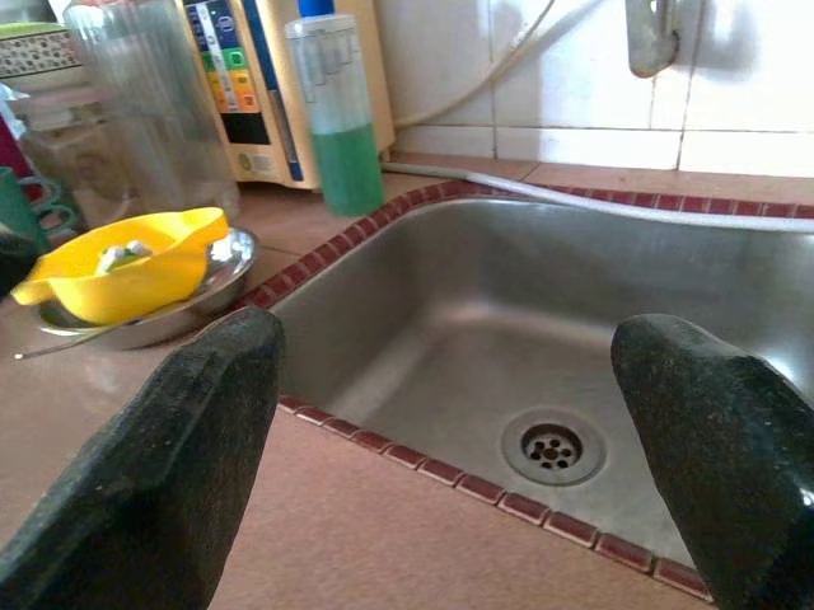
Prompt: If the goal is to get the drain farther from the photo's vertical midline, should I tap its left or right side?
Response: left

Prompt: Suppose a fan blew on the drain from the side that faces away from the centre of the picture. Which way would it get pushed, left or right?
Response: left

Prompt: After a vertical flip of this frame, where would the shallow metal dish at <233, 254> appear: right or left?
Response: left

